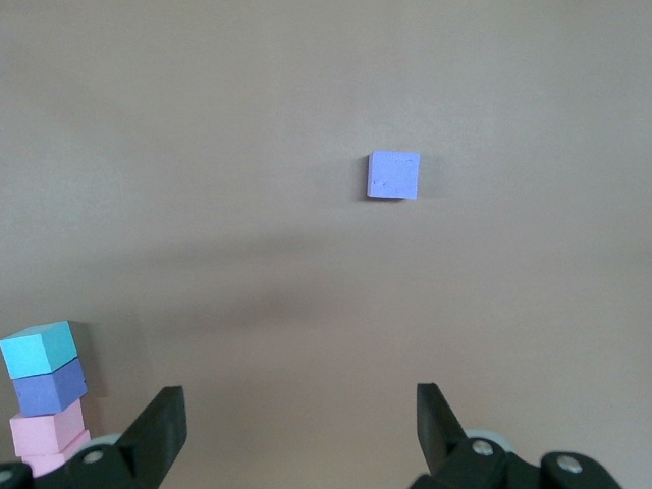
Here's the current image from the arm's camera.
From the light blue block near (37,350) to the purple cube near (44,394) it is 2.5 inches.
